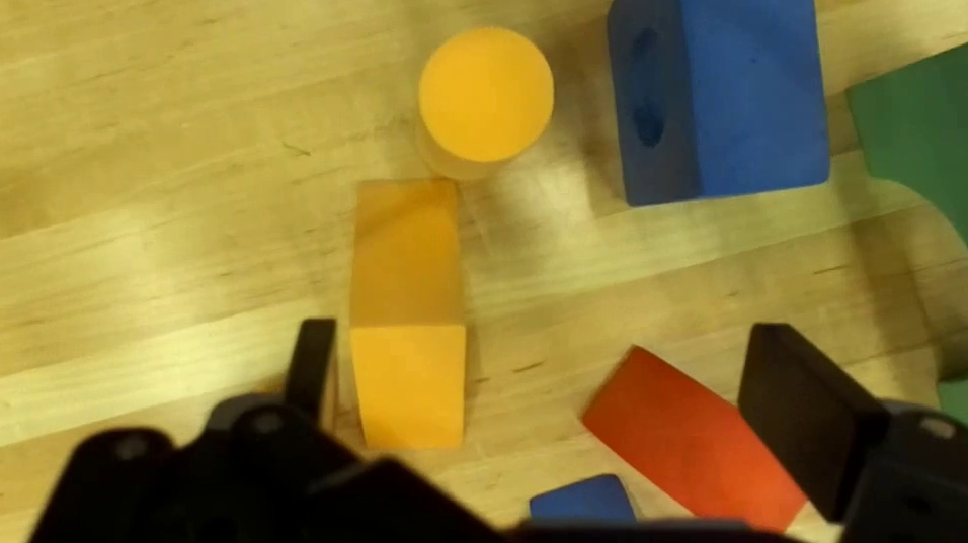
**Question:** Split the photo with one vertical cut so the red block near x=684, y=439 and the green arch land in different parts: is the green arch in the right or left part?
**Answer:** right

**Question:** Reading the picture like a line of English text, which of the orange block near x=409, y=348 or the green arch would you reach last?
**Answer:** the green arch

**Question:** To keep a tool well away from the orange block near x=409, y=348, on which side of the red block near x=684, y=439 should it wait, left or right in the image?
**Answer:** right

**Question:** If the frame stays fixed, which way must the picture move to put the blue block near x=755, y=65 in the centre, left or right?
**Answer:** left

